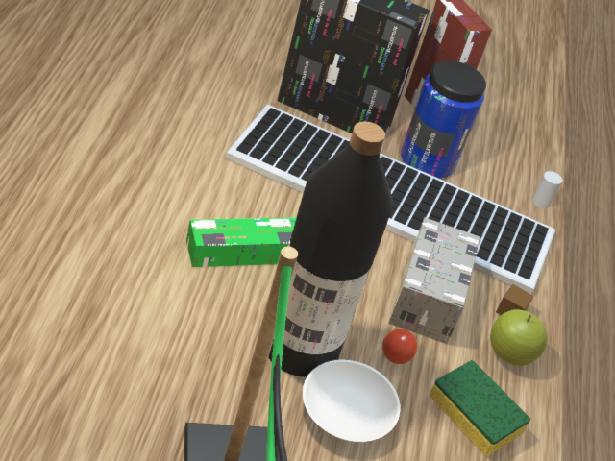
point (x=260, y=225) observed depth: 1.24 meters.
camera-to-ball at (x=400, y=346) distance: 1.15 meters.
less depth (point (x=576, y=212) vs the sponge at (x=479, y=407)): The sponge at (x=479, y=407).
the cylinder at (x=547, y=189) camera distance: 1.41 meters.
sensor-to-block at (x=514, y=300) distance: 1.25 meters.
Euclidean the block at (x=514, y=300)–the cylinder at (x=547, y=189): 0.23 meters.
point (x=485, y=65) distance from viewpoint: 1.67 meters.
point (x=460, y=88) depth value: 1.34 meters.
